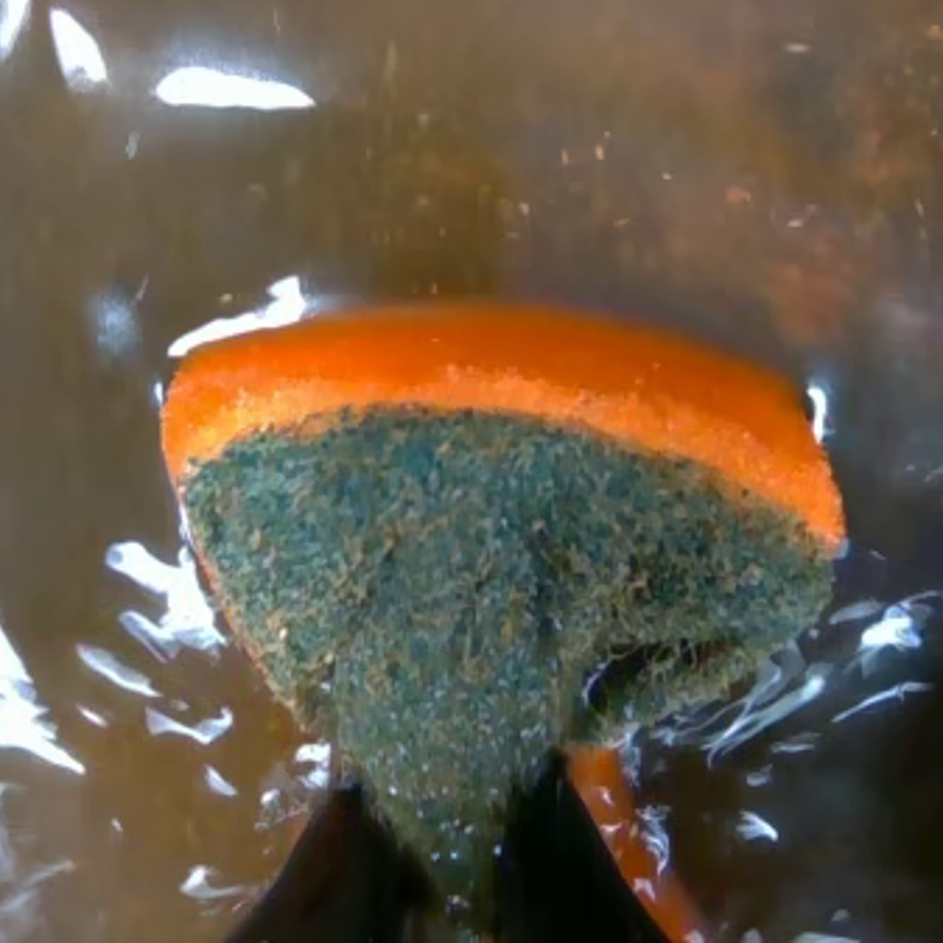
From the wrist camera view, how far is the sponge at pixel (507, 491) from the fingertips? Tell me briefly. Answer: Straight-line range from the fingertips to the sponge: 3.8 cm.
